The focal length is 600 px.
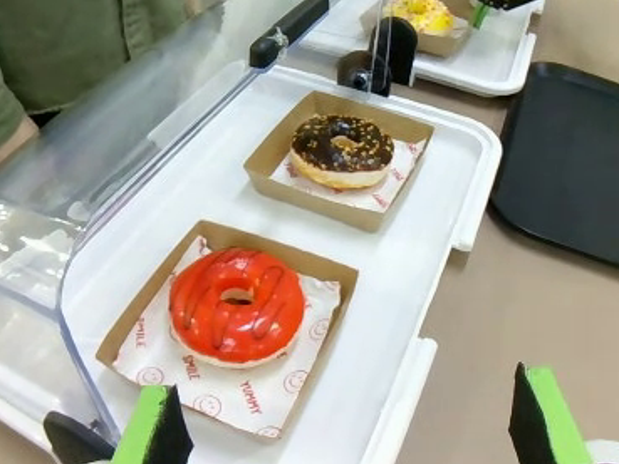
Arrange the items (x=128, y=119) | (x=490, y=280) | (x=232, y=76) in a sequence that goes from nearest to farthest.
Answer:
(x=128, y=119), (x=232, y=76), (x=490, y=280)

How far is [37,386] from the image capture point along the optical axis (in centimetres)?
32.4

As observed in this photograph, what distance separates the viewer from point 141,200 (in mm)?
517

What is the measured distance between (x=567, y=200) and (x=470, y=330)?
20.0cm

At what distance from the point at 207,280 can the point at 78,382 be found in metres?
0.14

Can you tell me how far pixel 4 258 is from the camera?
0.814 feet

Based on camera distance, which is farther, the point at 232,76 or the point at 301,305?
the point at 301,305

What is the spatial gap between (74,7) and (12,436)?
441 mm

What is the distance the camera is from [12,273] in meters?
0.24

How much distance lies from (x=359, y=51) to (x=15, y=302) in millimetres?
492

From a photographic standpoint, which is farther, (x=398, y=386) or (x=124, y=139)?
(x=398, y=386)

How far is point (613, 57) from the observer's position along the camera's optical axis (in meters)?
0.79

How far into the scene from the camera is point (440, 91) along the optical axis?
2.229ft

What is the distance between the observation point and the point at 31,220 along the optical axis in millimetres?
245

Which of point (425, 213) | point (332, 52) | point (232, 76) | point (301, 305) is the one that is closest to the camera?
point (232, 76)

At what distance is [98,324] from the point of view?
1.386 ft

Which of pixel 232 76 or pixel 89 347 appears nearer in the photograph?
pixel 232 76

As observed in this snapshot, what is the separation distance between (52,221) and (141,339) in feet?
0.61

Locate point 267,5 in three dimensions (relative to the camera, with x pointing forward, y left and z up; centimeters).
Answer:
(35.6, 2.6, 14.0)

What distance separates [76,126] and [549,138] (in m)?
0.51

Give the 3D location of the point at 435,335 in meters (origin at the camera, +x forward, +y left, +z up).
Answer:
(0.433, -0.092, -0.076)

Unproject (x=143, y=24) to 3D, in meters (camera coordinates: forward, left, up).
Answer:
(0.670, 0.197, 0.246)

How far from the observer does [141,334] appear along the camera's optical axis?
0.41 metres
